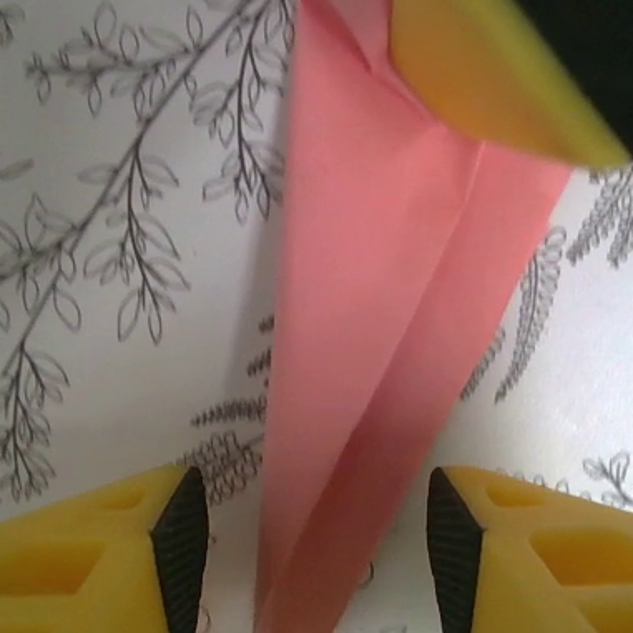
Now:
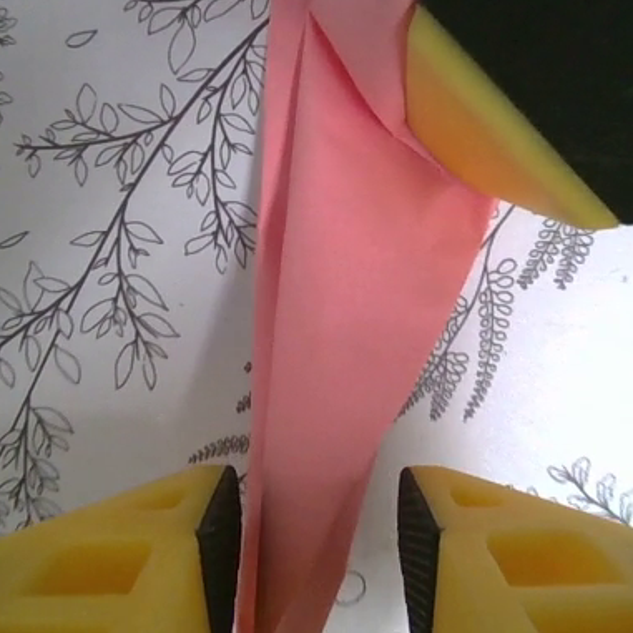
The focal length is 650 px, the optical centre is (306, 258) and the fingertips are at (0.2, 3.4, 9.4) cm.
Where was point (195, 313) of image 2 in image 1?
[209, 263]
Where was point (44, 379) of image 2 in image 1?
[40, 323]
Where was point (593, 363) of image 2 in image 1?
out of view
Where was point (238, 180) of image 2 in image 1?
[266, 121]
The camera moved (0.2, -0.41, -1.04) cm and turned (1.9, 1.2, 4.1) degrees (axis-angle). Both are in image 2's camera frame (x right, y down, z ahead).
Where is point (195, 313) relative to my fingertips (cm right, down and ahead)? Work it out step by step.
In image 1: (209, 263)
Lens distortion: small
Without the rotation = (209, 263) rotated by (-1.9, -1.2, -4.1) degrees = (196, 292)
Shift in y = 292 - 313 = -21 px
Pixels from centre = 292 - 258 = 34 px
Depth = (focal length * move down - pixels from centre * move ahead) / shift = (650 * (-0.41) - 34 * (-1.04)) / (-21) = (-266.5 - (-35.36)) / (-21) = -231.14 / (-21) = 11.0 cm
Right of the camera = (x - centre x) * depth / focal length = (195 - 306) * 11.0 / 650 = -1.9 cm
Down from the camera = (y - centre y) * depth / focal length = (313 - 258) * 11.0 / 650 = 0.9 cm
From the fingertips = (right, down, depth) - fingertips = (-1.9, 0.9, 11.0) - (0.2, 3.4, 9.4) = (-2.1, -2.5, 1.6) cm
Is that point where the fingertips would close? no
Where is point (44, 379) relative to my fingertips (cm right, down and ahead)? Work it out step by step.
In image 1: (40, 323)
Lens distortion: small
Without the rotation = (40, 323) rotated by (-1.9, -1.2, -4.1) degrees = (29, 365)
Shift in x = 29 - 44 = -15 px
Pixels from centre = 29 - 306 = -277 px
Depth = (focal length * move right - pixels from centre * move ahead) / shift = (650 * 0.2 - (-277) * (-1.04)) / (-15) = (130 - 288.08) / (-15) = -158.08 / (-15) = 10.5 cm
Right of the camera = (x - centre x) * depth / focal length = (44 - 306) * 10.5 / 650 = -4.2 cm
Down from the camera = (y - centre y) * depth / focal length = (379 - 258) * 10.5 / 650 = 2.0 cm
From the fingertips = (right, down, depth) - fingertips = (-4.2, 2.0, 10.5) - (0.2, 3.4, 9.4) = (-4.4, -1.4, 1.1) cm
Is that point where the fingertips would close? no
